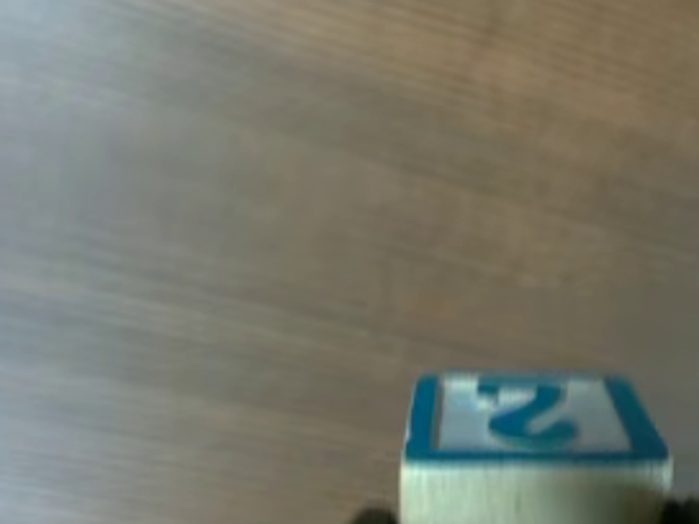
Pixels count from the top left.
Can you measure the spot at <127, 273> to the spot at <489, 247>? In cm, please.
Answer: 8.4 cm
What's the camera's distance to the spot at <543, 191>? In cm, please.
Answer: 20.0 cm
Compute the depth of the spot at <489, 247> in camera coordinates. In cm, please.
Answer: 20.2 cm
